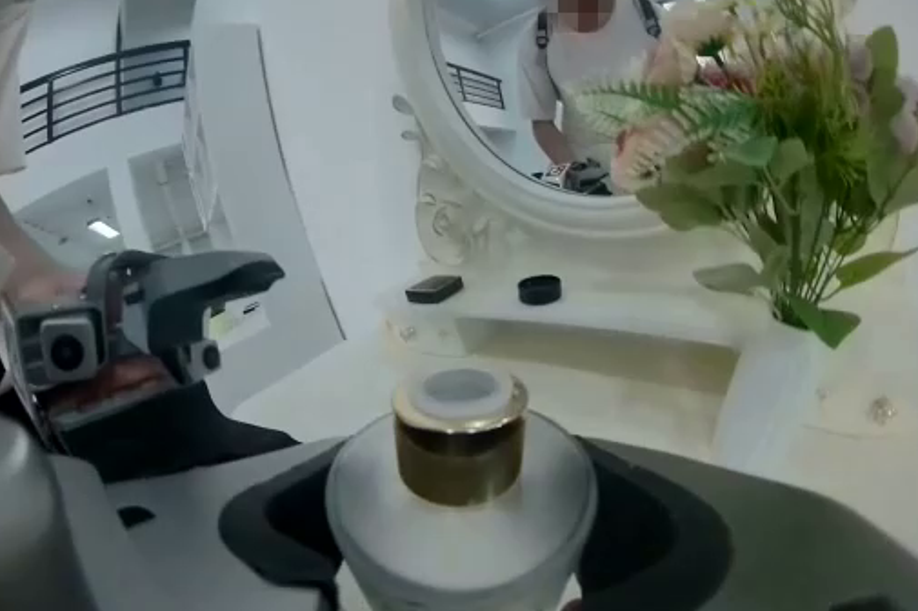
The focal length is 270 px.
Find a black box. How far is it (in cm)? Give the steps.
Location: (435, 286)
Edges: (406, 290), (460, 290)
Span in pixels = 460 - 406 = 54 px
True span: about 7.6 cm
Depth = focal length * true span / span in pixels = 270 * 7.6 / 54 = 38.0 cm
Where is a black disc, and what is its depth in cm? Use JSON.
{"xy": [540, 286], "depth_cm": 28.7}
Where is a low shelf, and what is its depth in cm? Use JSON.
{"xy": [609, 322], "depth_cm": 22.7}
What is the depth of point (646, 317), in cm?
21.3
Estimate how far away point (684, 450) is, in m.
0.17
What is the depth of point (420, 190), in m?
0.44
